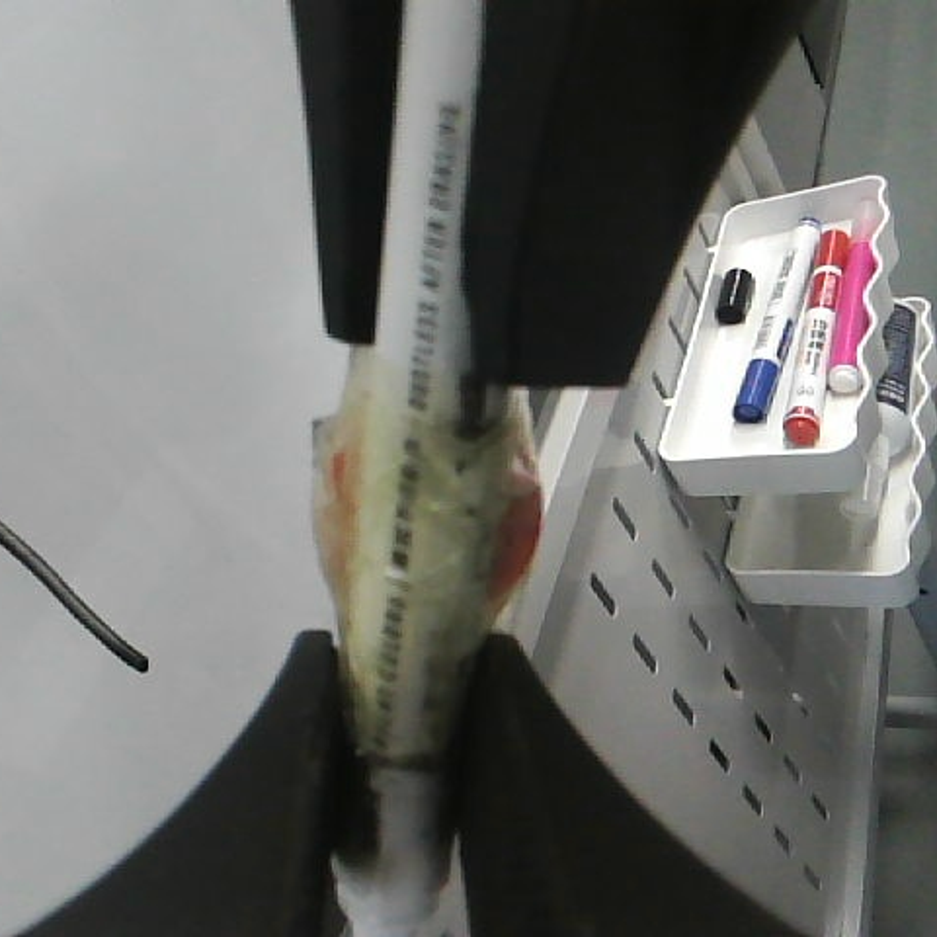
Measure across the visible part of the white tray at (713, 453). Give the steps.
Physical size ≈ 9.7 cm
Edges: (696, 324), (882, 346)
Apparent size = sqrt((882 - 696)^2 + (346 - 324)^2) = 187 px
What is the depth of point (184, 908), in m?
0.06
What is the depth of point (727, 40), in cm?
8.8
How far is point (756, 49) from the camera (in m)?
0.09
